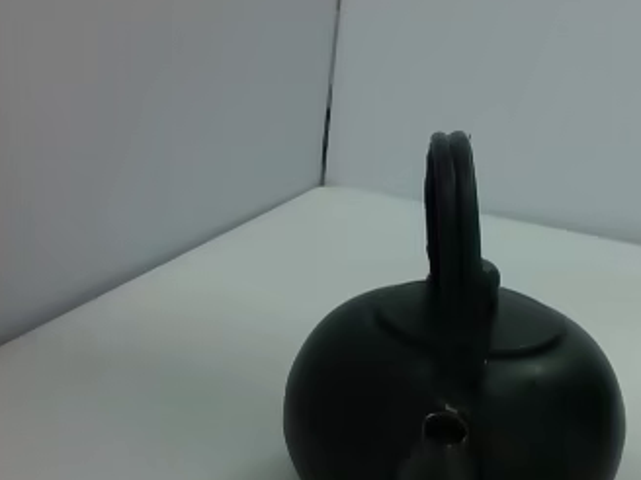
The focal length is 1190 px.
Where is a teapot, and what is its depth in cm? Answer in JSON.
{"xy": [454, 414], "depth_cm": 40.8}
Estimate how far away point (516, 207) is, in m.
0.91
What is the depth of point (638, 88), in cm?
84.3
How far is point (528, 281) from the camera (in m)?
0.78
